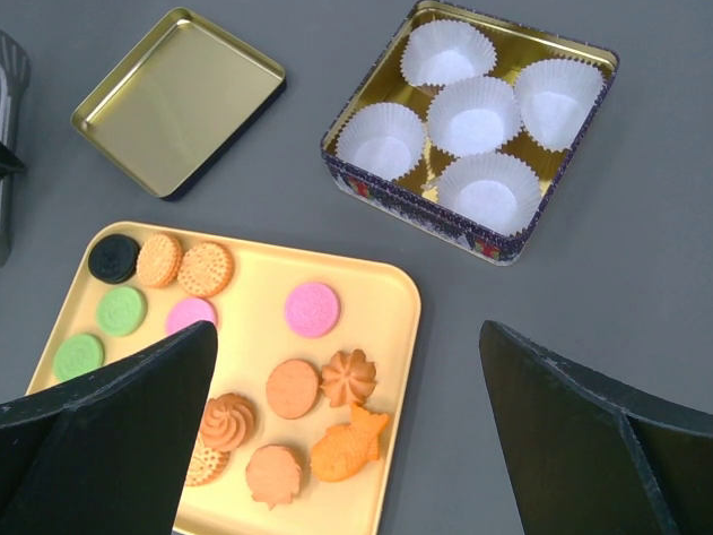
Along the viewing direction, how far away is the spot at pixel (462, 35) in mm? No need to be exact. 378mm
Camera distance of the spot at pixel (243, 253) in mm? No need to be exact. 383mm
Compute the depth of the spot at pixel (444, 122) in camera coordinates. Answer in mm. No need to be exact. 366mm
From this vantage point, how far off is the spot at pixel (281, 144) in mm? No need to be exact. 415mm
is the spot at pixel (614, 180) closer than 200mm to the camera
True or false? false
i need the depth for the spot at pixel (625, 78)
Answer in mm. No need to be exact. 369mm
